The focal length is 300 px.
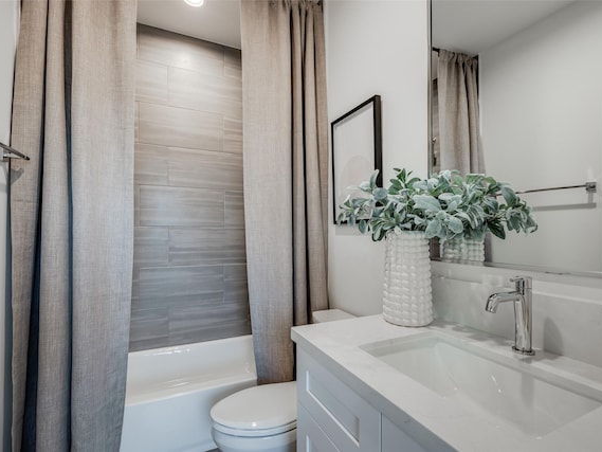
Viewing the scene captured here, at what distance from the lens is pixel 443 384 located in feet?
2.74

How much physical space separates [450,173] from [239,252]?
1.63 metres

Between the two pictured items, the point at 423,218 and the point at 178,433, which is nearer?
the point at 423,218

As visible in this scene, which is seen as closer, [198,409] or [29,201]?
[29,201]

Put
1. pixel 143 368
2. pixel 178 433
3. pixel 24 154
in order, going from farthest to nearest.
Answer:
1. pixel 143 368
2. pixel 178 433
3. pixel 24 154

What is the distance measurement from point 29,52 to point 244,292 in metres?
1.77

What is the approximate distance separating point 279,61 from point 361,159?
0.76 m

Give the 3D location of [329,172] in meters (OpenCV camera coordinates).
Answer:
(0.17, -0.33, 1.79)

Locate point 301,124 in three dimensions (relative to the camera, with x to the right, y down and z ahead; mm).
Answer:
(-3, -594, 1725)

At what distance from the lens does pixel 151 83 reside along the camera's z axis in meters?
2.00

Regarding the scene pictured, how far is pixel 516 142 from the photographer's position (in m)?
0.90

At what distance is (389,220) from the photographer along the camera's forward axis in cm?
96

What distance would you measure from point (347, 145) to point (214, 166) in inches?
41.5

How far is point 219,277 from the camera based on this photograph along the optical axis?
217 cm

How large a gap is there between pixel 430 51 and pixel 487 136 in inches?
16.2

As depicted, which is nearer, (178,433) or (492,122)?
(492,122)

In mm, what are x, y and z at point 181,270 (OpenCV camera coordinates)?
(-845, 312, 2055)

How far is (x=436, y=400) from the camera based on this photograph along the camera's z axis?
54cm

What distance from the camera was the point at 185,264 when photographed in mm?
2067

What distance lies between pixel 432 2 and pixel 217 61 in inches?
63.3

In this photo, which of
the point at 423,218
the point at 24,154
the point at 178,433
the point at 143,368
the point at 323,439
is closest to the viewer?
the point at 323,439

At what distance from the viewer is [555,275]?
0.78m

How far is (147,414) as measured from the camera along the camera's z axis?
4.58 ft
